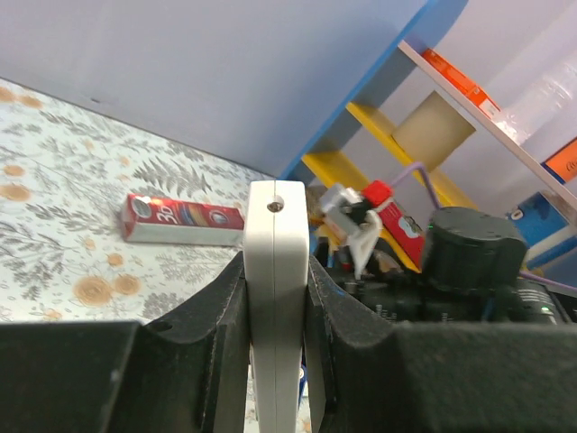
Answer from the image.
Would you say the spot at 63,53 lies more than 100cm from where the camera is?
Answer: no
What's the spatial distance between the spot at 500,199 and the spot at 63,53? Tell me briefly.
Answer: About 92.4cm apart.
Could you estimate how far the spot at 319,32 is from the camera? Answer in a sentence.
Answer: The depth is 68.0cm.
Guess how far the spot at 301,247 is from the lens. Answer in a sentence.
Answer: That's 10.1cm.
